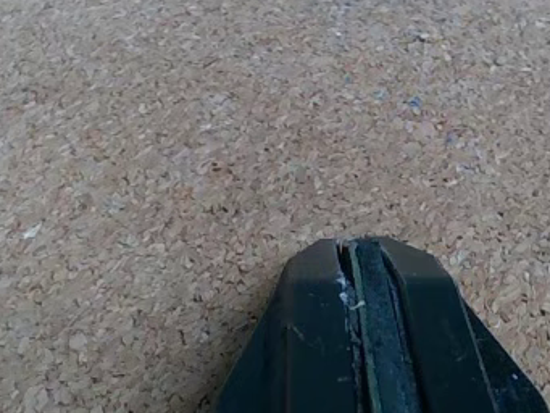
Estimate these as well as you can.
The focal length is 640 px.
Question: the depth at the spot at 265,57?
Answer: 0.143 metres

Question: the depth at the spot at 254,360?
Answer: 0.078 metres

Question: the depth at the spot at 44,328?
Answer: 0.102 metres

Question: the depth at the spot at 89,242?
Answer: 0.112 metres

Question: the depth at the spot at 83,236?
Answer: 0.113 metres

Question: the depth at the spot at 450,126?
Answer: 0.128 metres

